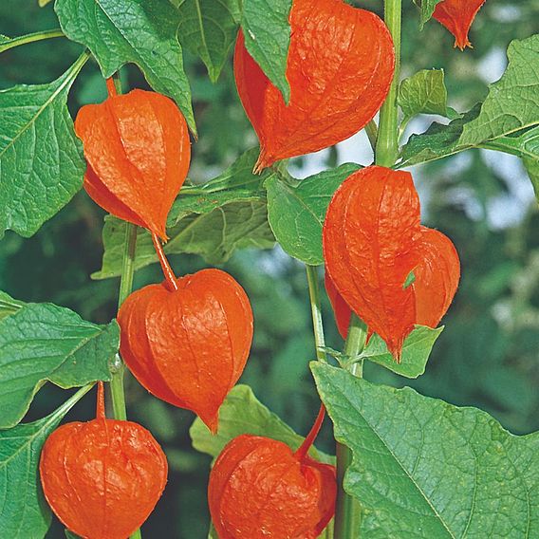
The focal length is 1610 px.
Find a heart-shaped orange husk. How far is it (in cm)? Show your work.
Position in the image: (376, 250)
Opposite edges: (368, 168), (397, 358)
Size in pixels = sqrt((397 - 368)**2 + (358 - 168)**2) = 192 px
Actual size ~ 5.9 cm
Depth = focal length * actual size / size in pixels = 1610 * 5.9 / 192 = 49.5 cm
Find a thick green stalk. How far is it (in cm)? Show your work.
Position in the image: (343, 453)
Opposite edges: (343, 538), (355, 316)
Size in pixels = sqrt((355 - 343)**2 + (538 - 316)**2) = 222 px
Actual size ~ 7.6 cm
Depth = focal length * actual size / size in pixels = 1610 * 7.6 / 222 = 55.1 cm
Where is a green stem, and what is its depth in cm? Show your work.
Position in the image: (121, 299)
Opposite edges: (118, 418), (131, 223)
Size in pixels = sqrt((131 - 118)**2 + (418 - 223)**2) = 195 px
Actual size ~ 6.9 cm
Depth = focal length * actual size / size in pixels = 1610 * 6.9 / 195 = 57.0 cm
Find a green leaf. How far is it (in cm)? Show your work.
Position in the image: (202, 221)
Opposite edges: (92, 276), (265, 196)
Size in pixels = sqrt((265 - 92)**2 + (276 - 196)**2) = 191 px
Actual size ~ 7.5 cm
Depth = focal length * actual size / size in pixels = 1610 * 7.5 / 191 = 63.2 cm
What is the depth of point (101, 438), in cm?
52.8
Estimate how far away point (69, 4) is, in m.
0.522
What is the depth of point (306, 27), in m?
0.492
